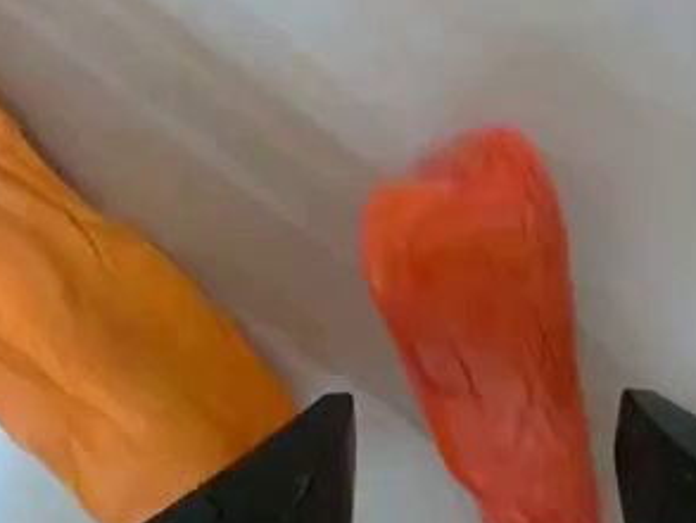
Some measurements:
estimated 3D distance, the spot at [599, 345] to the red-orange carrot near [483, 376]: 32 millimeters.
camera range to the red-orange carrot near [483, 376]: 120 millimeters.
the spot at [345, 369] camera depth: 149 millimeters.
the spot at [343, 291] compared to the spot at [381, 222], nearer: The spot at [381, 222].
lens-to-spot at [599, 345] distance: 139 millimeters.
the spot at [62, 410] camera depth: 125 millimeters.
